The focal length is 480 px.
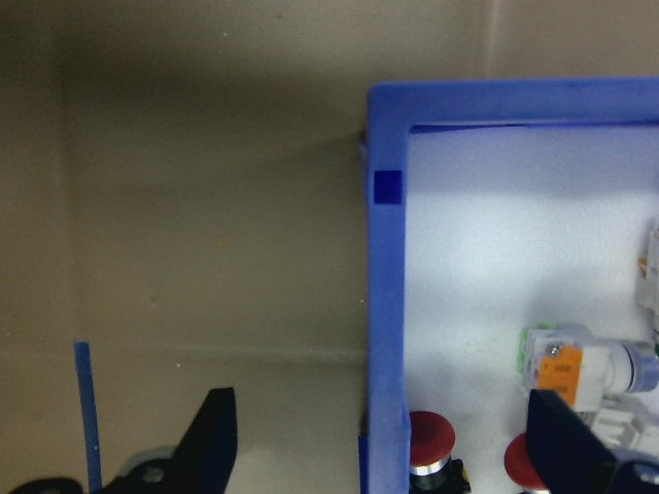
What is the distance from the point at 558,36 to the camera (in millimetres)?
252

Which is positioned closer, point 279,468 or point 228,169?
point 228,169

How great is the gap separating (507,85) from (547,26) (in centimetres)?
15.3

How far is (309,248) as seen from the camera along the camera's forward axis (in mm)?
283

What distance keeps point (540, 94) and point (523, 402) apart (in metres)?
0.208

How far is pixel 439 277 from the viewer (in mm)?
269

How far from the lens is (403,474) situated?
0.546ft

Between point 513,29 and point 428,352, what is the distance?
18.3cm

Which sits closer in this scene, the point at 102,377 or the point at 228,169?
the point at 228,169

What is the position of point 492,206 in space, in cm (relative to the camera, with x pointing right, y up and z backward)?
(8.7, 2.3, -26.1)

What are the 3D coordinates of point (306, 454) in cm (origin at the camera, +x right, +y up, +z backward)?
(-1.8, -13.7, -31.4)

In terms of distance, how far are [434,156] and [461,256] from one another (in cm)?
5.8

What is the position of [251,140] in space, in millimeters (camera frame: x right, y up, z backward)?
(-47, 61, -270)

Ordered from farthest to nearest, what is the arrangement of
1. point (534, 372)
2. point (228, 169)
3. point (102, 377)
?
point (102, 377) > point (228, 169) > point (534, 372)

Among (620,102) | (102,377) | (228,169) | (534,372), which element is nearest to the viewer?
(620,102)

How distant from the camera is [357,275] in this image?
285mm

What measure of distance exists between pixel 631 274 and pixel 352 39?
201 mm

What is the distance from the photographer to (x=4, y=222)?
288 mm

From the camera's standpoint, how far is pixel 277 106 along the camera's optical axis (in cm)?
26.6

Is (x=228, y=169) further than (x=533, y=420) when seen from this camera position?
Yes

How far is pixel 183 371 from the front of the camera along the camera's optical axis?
305 mm

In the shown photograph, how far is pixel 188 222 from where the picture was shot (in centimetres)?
28.3

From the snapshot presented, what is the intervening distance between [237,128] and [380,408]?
0.178 metres
